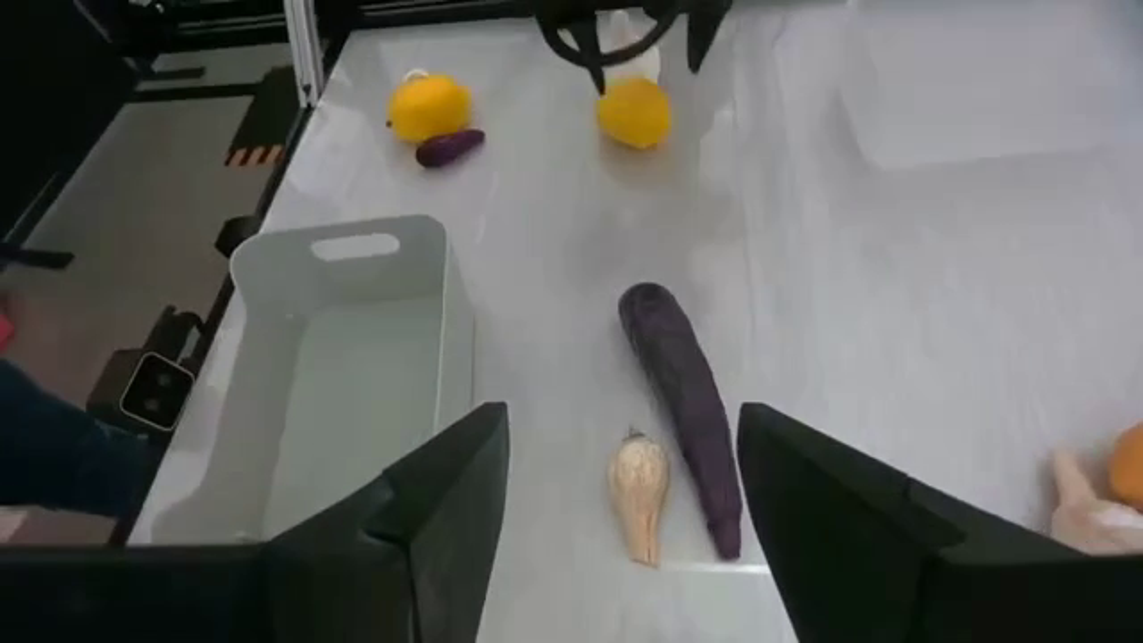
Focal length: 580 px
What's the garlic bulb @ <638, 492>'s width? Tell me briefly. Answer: Side to side, the width of the garlic bulb @ <638, 492> is about 3.0 centimeters.
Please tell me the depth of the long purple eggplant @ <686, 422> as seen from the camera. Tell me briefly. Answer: The long purple eggplant @ <686, 422> lies at roughly 32.2 centimeters from the camera.
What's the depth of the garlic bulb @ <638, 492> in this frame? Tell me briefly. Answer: Looking through the camera, the garlic bulb @ <638, 492> is about 30.3 centimeters away.
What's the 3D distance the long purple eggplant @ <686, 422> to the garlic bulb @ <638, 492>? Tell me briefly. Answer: As the crow flies, the long purple eggplant @ <686, 422> to the garlic bulb @ <638, 492> is 4.8 centimeters.
